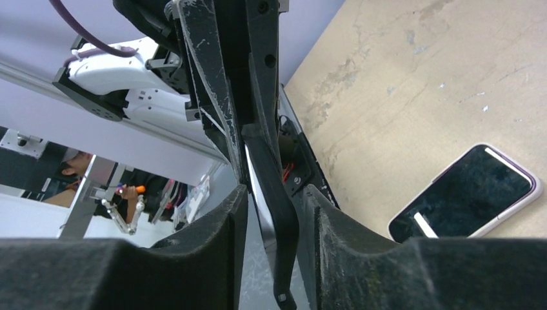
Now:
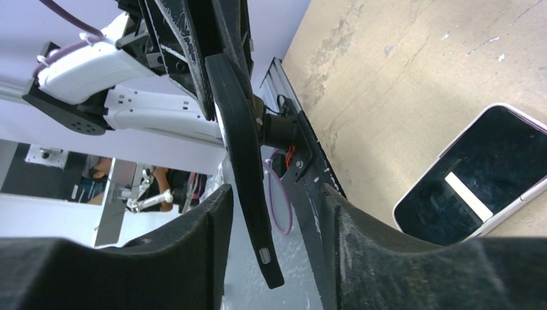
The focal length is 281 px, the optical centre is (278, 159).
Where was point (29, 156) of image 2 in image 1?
[4, 141]
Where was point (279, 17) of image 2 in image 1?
[288, 46]
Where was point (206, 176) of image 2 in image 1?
[186, 186]
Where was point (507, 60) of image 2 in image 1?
[490, 111]
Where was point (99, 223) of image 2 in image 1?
[65, 221]
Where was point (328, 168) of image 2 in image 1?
[325, 186]
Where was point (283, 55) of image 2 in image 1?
[286, 81]
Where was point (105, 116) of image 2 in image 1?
[124, 108]
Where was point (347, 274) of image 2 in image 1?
on the gripper
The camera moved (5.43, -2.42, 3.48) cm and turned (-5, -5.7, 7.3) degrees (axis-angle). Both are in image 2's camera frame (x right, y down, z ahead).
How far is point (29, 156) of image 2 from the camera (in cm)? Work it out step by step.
In image 1: (4, 141)
Lens distortion: small
Without the rotation = (4, 141) rotated by (5, 5.7, -7.3) degrees = (51, 149)
Disparity in x = 51 - 29 = 22 px
Pixels from centre = 51 - 278 = -227 px
Depth = (focal length × move right - pixels from centre × move ahead) / disparity = (281 × 5.43 - (-227) × 3.48) / 22 = (1525.83 - (-789.96)) / 22 = 2315.79 / 22 = 105.3 cm
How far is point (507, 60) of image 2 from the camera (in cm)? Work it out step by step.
In image 1: (490, 111)
Lens distortion: small
Without the rotation = (490, 111) rotated by (5, 5.7, -7.3) degrees = (533, 48)
Disparity in x = 533 - 507 = 26 px
Pixels from centre = 533 - 278 = 255 px
Depth = (focal length × move right - pixels from centre × move ahead) / disparity = (281 × 5.43 - 255 × 3.48) / 26 = (1525.83 - 887.4) / 26 = 638.43 / 26 = 24.6 cm
